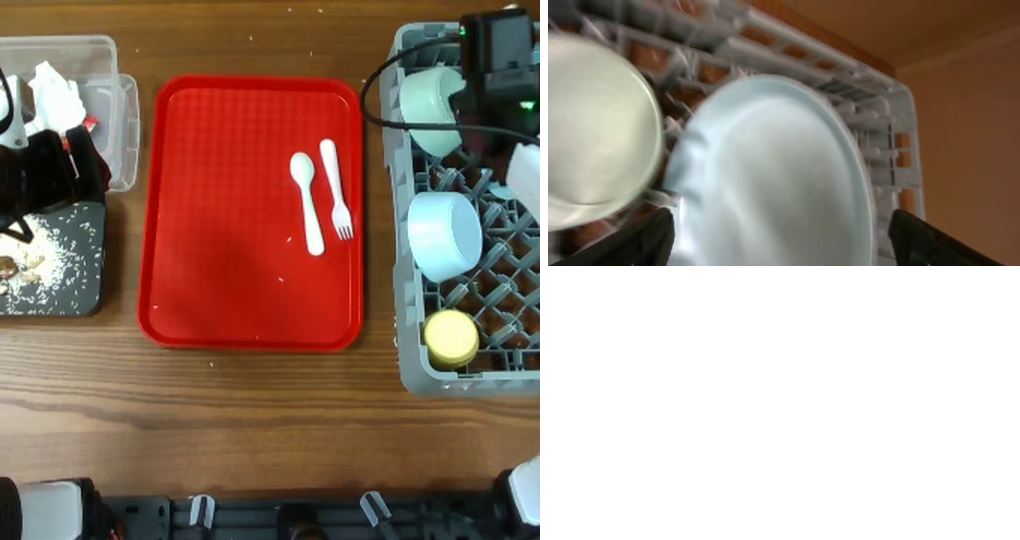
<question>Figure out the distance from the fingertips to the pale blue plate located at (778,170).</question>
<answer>4 inches</answer>
